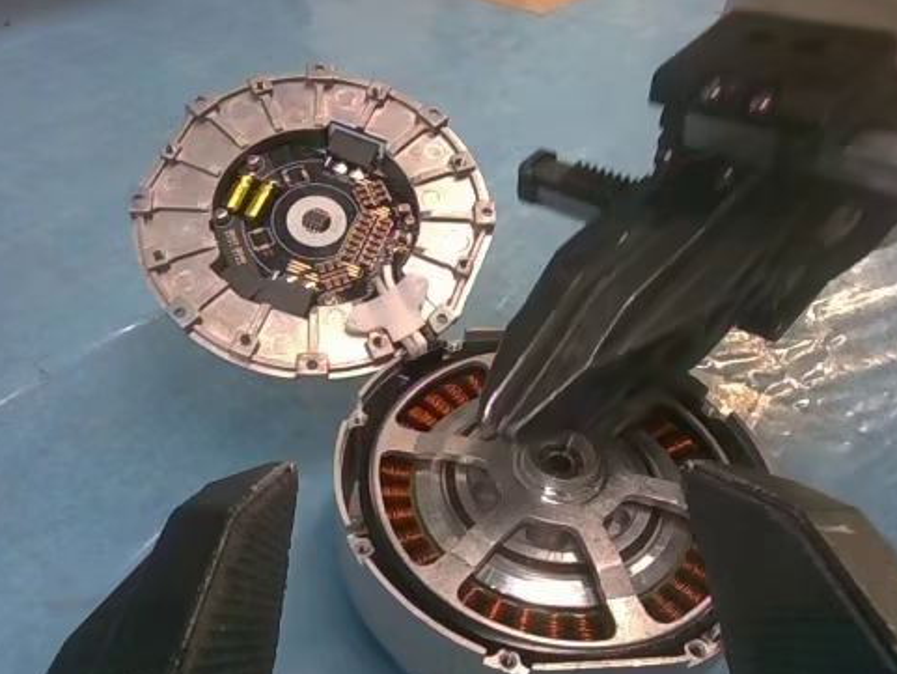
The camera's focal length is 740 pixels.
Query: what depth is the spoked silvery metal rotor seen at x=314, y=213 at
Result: 187mm
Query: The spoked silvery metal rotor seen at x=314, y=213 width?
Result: 81mm
